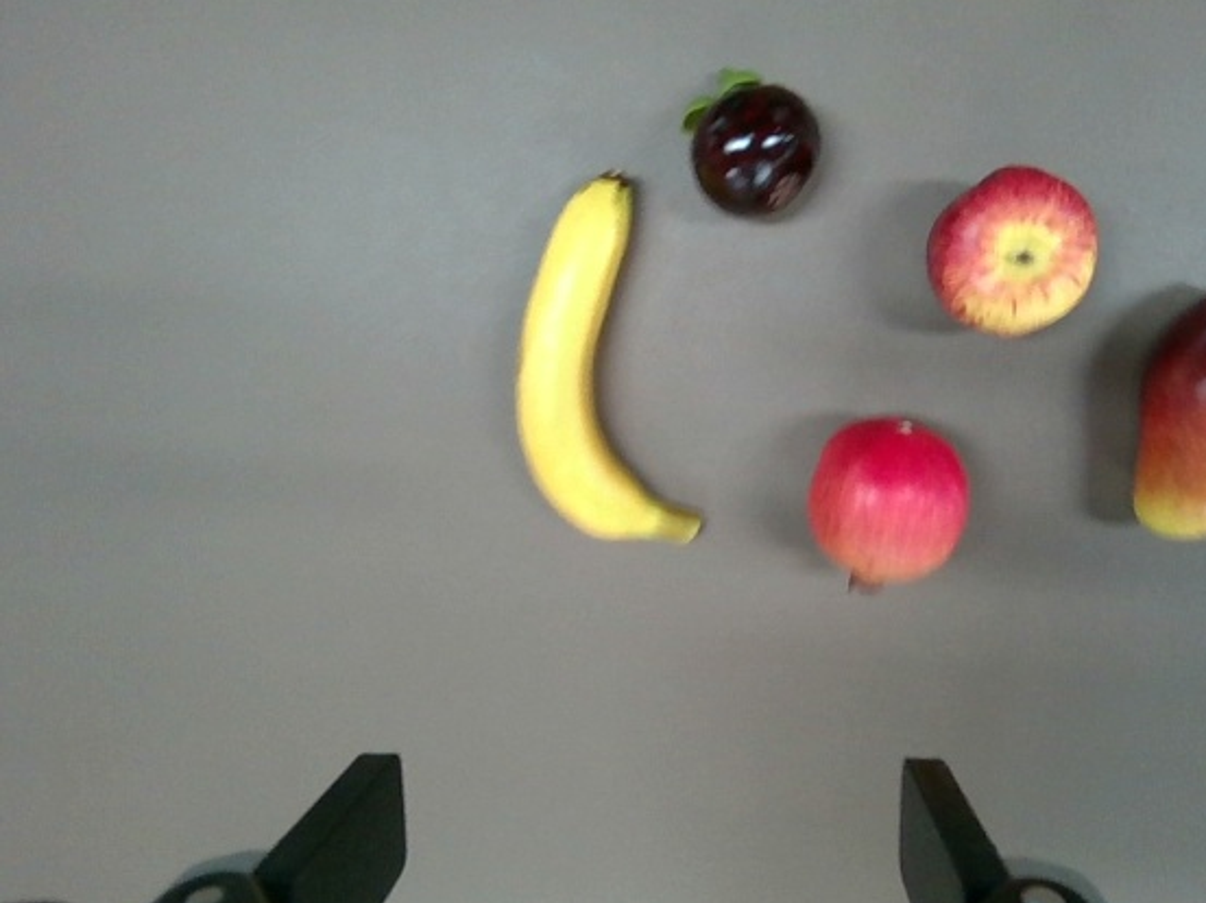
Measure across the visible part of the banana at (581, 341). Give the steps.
Real size ≈ 16.4 cm
Edge pixels: (556, 221), (622, 537)
Apparent size = √((622 − 556)² + (537 − 221)²) = 323 px
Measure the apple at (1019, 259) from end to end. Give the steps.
Real size ≈ 6.7 cm
Edge pixels: (971, 189), (1059, 317)
Apparent size = √((1059 − 971)² + (317 − 189)²) = 155 px
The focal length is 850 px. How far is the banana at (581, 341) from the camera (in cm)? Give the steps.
Distance = focal length × real size ÷ apparent size = 850 × 16.4 ÷ 323 = 43.2 cm
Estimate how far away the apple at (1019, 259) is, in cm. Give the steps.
Distance = focal length × real size ÷ apparent size = 850 × 6.7 ÷ 155 = 36.7 cm
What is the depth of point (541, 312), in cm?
41.9
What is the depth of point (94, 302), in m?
0.48
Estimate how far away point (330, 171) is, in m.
0.45
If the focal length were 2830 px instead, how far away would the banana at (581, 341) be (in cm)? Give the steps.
Distance = focal length × real size ÷ apparent size = 2830 × 16.4 ÷ 323 = 143.7 cm
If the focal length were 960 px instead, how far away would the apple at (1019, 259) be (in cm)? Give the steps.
Distance = focal length × real size ÷ apparent size = 960 × 6.7 ÷ 155 = 41.5 cm
